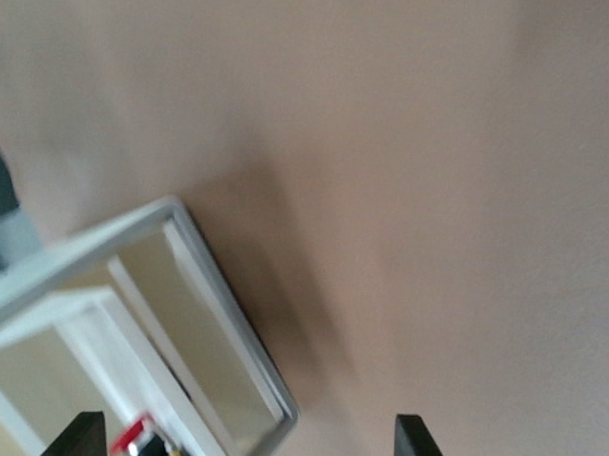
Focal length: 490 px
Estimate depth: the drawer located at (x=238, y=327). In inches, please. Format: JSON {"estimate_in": 19.5}
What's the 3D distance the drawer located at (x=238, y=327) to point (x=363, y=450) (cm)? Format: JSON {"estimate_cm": 18.1}
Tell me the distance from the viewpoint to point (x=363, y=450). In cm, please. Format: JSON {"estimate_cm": 49.5}
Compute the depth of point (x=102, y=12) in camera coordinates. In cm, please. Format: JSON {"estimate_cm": 40.8}
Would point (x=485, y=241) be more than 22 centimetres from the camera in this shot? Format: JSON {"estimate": true}
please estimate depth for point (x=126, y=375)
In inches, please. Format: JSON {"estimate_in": 13.4}
